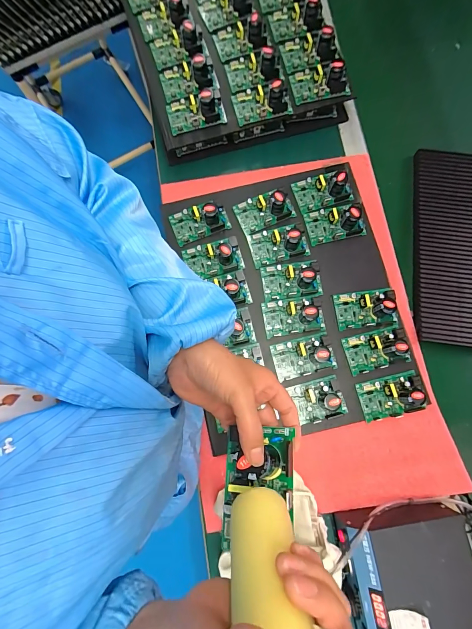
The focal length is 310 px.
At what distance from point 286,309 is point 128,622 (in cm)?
46.7

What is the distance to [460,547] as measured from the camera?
0.414 metres

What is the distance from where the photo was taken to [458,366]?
582 millimetres

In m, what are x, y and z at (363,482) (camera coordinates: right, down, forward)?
(0.215, 0.285, 0.511)

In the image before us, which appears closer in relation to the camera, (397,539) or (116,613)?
(116,613)

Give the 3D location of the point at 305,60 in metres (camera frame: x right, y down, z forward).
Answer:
(0.137, -0.498, 0.641)

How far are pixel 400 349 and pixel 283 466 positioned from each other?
13.46 inches

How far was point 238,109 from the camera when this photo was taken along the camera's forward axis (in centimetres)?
62.6

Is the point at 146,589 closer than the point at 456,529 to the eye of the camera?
Yes

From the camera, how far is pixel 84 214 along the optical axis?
9.51 inches

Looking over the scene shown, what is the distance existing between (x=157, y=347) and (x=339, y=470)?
0.431 meters

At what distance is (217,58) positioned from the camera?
67.0 cm

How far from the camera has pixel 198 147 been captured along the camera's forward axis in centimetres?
67.1

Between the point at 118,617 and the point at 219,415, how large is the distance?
0.170m

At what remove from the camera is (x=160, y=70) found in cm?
66.0

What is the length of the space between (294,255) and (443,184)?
0.340 metres

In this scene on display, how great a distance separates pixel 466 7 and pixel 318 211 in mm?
627

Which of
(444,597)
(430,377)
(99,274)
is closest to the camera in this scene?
(99,274)

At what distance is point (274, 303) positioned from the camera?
23.16 inches

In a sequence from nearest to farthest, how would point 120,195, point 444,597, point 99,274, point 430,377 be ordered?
point 99,274
point 120,195
point 444,597
point 430,377

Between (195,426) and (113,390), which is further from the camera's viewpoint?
(195,426)

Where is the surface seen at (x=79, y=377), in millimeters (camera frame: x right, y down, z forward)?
(-96, 39, 189)

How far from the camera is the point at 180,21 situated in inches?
25.03
